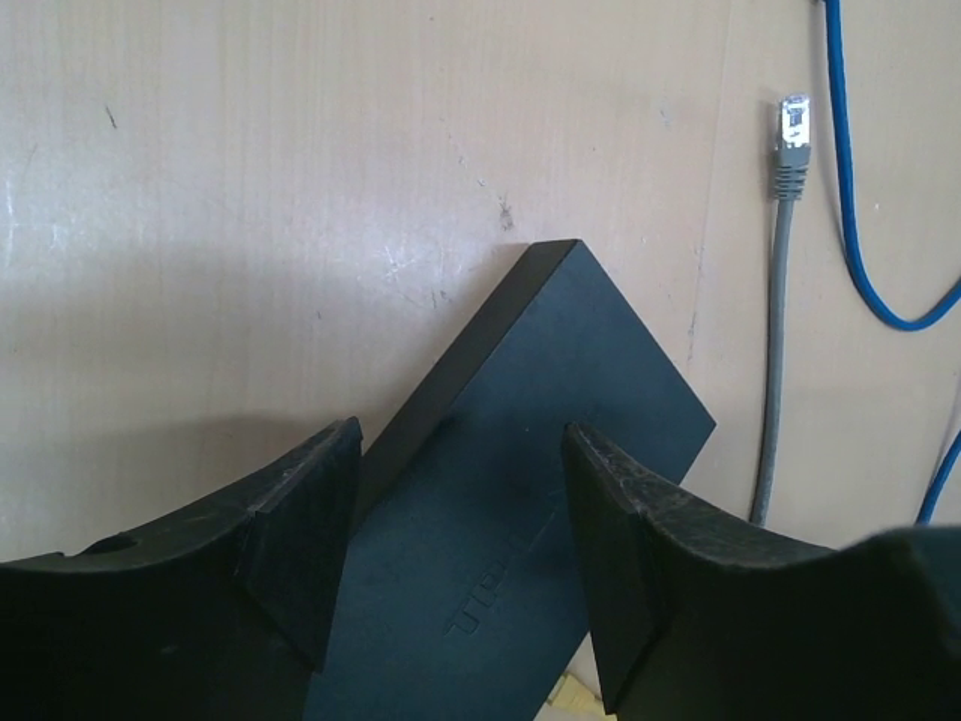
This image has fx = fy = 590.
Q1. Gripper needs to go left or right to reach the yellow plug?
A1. Hmm, right.

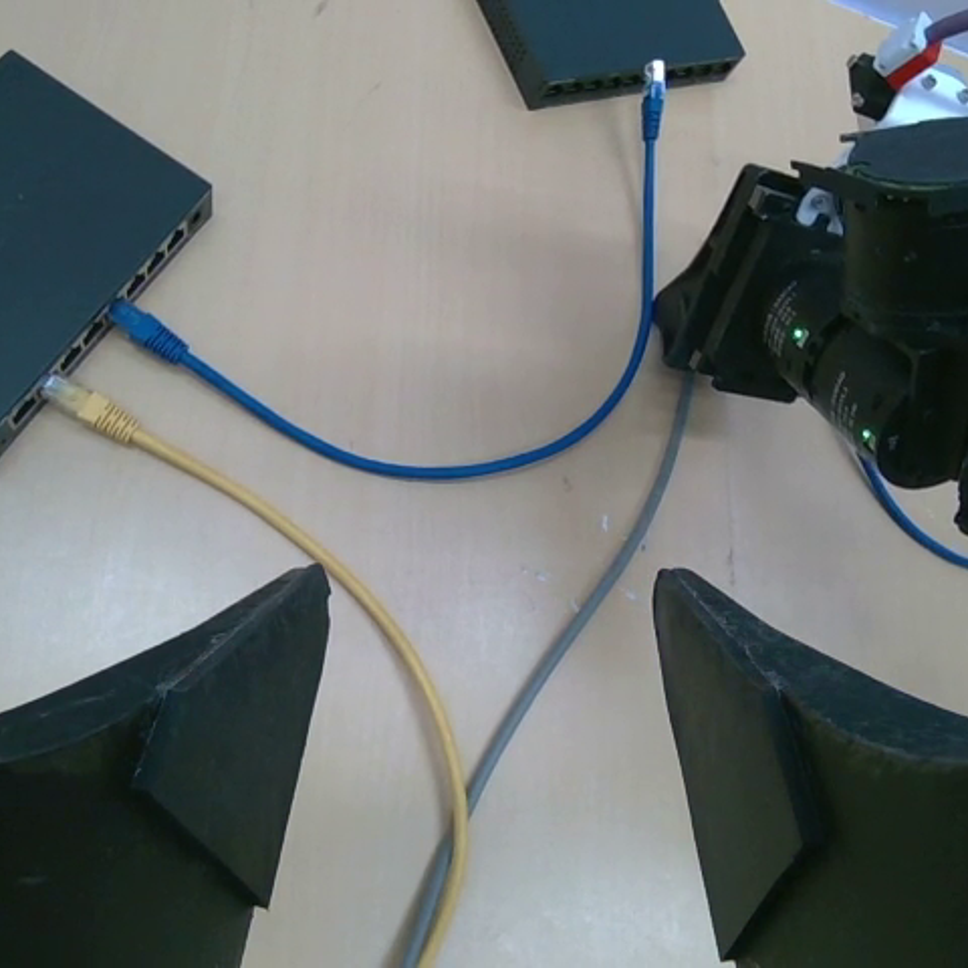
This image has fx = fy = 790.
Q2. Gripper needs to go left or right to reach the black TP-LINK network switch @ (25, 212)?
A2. Hmm, left.

